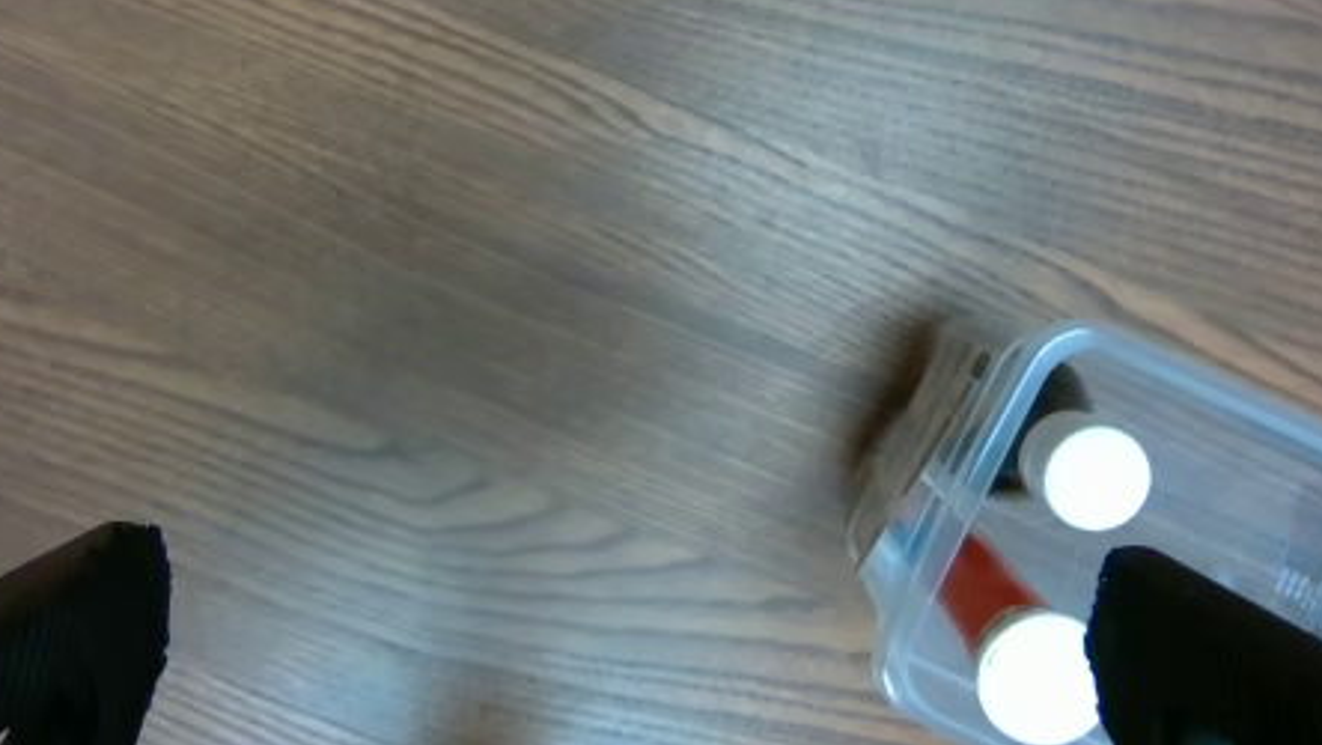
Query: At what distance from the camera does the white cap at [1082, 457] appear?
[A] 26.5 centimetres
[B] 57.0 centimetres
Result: A
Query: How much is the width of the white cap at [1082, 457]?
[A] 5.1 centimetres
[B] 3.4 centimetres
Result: B
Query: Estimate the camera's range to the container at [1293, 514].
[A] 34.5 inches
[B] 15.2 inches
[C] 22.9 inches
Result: B
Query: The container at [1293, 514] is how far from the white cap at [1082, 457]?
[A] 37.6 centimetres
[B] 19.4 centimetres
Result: B
